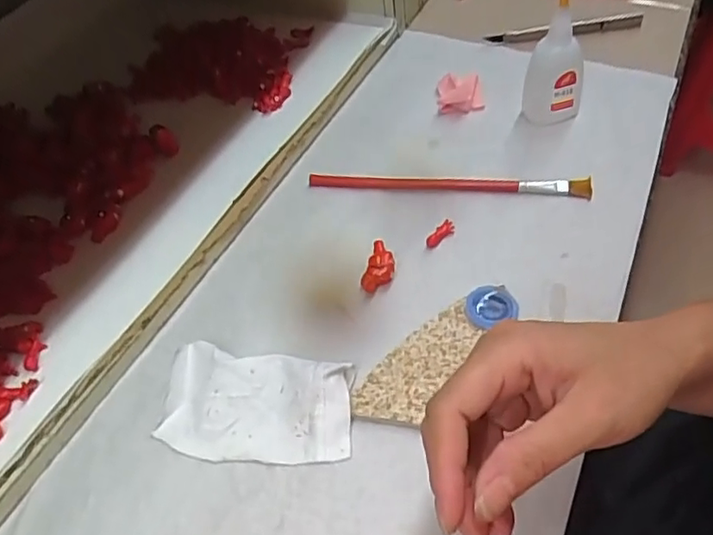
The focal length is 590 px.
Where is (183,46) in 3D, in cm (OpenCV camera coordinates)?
(-15.1, -19.4, 52.5)

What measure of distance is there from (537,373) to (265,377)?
0.533 feet

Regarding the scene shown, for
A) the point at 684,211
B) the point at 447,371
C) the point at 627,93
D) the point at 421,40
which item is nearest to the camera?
the point at 447,371

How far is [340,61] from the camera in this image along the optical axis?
0.528 m

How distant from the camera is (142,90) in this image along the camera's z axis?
1.721 ft

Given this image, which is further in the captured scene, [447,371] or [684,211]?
[684,211]

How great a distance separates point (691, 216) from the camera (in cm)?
125.8

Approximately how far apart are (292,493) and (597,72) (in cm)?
38.9

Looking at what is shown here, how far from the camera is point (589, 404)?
210 millimetres

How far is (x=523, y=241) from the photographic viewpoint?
37.4 centimetres

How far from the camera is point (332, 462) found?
0.302 metres

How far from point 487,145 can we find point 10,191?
0.346 metres

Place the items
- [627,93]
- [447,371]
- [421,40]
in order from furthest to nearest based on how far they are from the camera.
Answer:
[421,40] → [627,93] → [447,371]

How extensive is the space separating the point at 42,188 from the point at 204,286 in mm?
145

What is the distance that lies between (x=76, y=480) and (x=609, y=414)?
26.3 centimetres

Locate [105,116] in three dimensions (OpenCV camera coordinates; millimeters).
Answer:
(-197, -118, 475)

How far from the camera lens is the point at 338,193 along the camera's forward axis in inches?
16.86

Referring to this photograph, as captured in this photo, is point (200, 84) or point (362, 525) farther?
point (200, 84)

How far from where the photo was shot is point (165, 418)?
0.328m

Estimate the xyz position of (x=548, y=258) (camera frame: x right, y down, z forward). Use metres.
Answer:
(0.120, -0.006, 0.365)

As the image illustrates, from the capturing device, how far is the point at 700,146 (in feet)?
3.859

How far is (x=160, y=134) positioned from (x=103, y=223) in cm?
8.8

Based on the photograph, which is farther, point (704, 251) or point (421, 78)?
point (704, 251)
